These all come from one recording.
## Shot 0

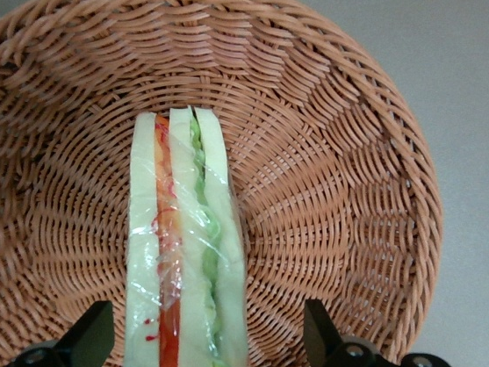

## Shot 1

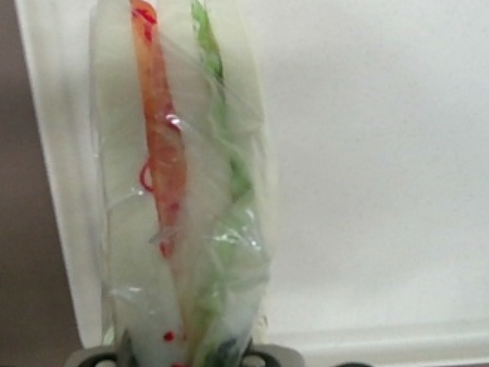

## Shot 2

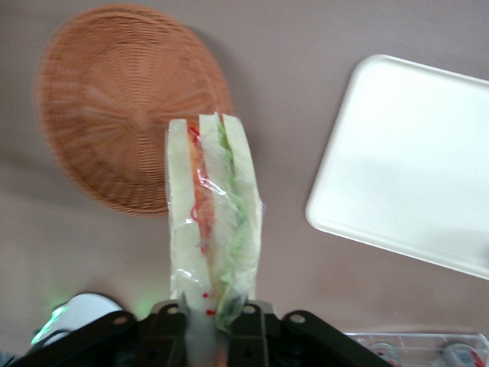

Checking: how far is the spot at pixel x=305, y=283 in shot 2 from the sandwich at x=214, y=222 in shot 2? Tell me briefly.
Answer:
The distance is about 17.4 in.
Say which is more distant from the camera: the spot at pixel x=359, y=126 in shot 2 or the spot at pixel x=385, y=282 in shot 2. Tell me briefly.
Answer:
The spot at pixel x=385, y=282 in shot 2 is further.
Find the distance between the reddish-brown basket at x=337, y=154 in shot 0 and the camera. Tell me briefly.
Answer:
It's about 8.7 in away.
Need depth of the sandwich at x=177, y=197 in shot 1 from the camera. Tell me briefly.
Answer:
I'd estimate 5.0 in.
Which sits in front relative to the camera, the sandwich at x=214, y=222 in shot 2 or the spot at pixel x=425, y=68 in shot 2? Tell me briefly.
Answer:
The sandwich at x=214, y=222 in shot 2, by the look of it.
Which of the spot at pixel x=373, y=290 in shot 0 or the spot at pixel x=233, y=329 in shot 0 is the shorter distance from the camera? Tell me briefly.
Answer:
The spot at pixel x=233, y=329 in shot 0 is in front.
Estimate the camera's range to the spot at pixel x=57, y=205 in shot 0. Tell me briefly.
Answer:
Looks like 8.7 in.
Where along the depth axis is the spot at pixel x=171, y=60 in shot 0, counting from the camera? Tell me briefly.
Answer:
Its depth is about 7.9 in.
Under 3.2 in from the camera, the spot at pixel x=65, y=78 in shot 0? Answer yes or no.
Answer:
no
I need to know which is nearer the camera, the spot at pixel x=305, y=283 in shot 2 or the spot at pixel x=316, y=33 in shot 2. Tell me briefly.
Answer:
I'd say the spot at pixel x=316, y=33 in shot 2.
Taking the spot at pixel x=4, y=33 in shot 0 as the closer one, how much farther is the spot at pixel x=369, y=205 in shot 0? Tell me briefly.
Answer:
Looks like 1.8 in.
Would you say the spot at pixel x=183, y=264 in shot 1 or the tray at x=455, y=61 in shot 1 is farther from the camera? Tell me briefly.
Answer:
The farther one is the tray at x=455, y=61 in shot 1.
